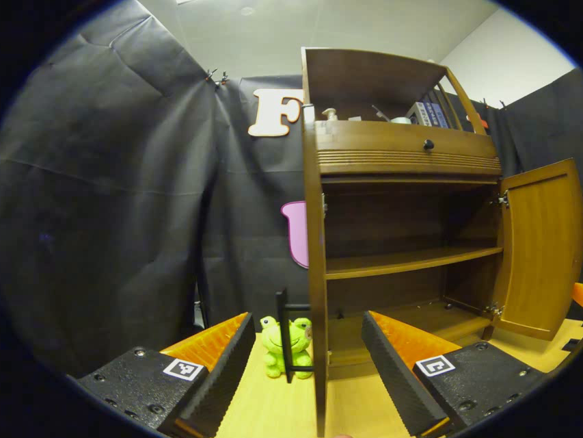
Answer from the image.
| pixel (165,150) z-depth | 0.54 metres |
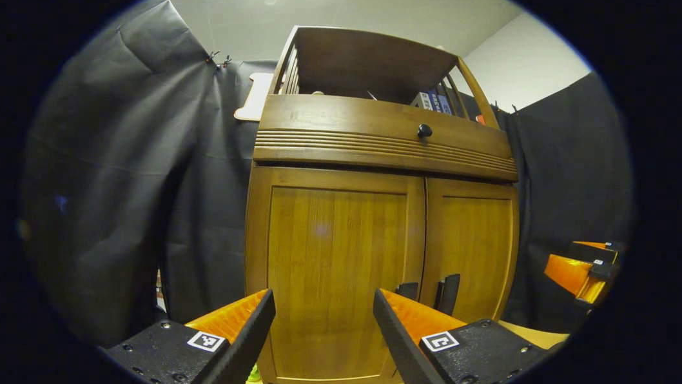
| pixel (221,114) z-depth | 0.68 metres |
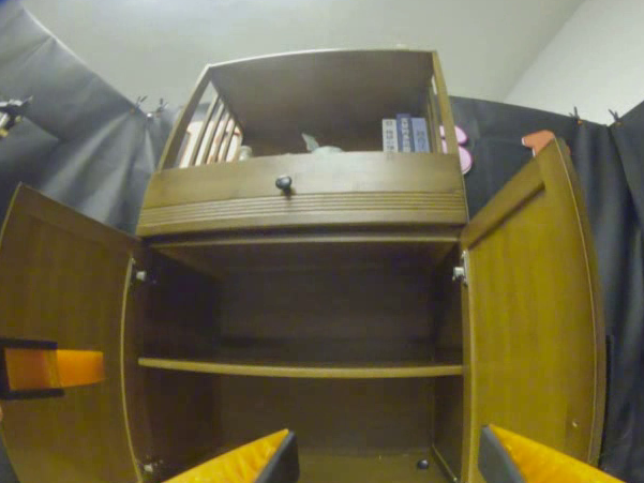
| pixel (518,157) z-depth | 0.96 metres |
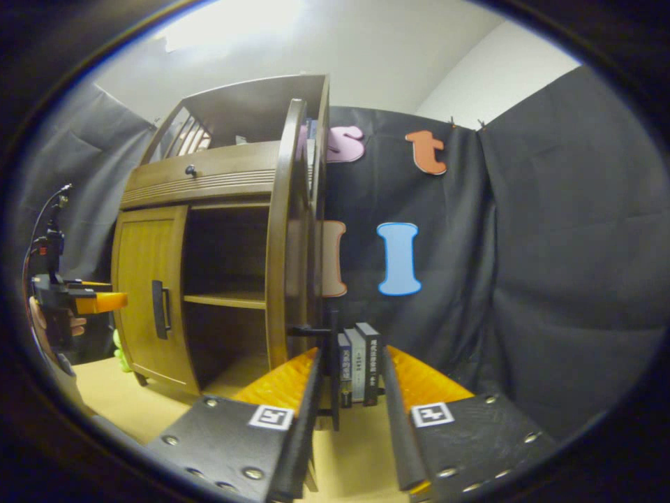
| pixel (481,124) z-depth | 0.90 metres |
